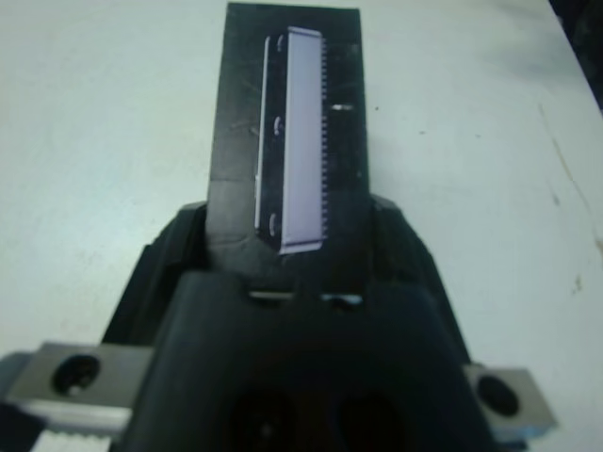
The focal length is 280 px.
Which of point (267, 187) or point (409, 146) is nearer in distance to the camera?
point (267, 187)

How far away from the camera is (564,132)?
0.178 metres

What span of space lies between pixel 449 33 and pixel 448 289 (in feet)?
0.640

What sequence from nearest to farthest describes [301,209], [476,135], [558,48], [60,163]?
[301,209]
[60,163]
[476,135]
[558,48]

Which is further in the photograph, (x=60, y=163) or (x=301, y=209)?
(x=60, y=163)

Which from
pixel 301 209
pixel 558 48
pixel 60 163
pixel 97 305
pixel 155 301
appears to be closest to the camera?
pixel 155 301

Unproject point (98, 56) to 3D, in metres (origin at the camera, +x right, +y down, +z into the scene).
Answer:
(-0.118, -0.108, 0.173)

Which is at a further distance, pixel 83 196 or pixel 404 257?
pixel 83 196

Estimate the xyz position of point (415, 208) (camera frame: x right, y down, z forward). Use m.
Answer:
(0.071, -0.010, 0.150)

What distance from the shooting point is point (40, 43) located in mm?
175

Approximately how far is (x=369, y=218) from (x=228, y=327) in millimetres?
60

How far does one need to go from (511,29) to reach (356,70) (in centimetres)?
21.7

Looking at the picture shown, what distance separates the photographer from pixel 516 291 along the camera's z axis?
13.7 cm

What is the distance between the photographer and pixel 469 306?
133 mm

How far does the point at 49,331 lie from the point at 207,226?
0.091 meters

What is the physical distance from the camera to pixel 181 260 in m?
0.076

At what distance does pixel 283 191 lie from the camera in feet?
0.298

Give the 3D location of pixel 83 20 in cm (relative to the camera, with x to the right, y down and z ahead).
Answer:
(-13.7, -14.1, 18.5)

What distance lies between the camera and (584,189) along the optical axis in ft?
0.533

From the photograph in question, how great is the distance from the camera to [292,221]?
0.292 feet

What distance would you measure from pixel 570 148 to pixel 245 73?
0.212m

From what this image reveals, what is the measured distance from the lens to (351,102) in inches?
3.85

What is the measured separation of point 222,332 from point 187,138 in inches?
5.31
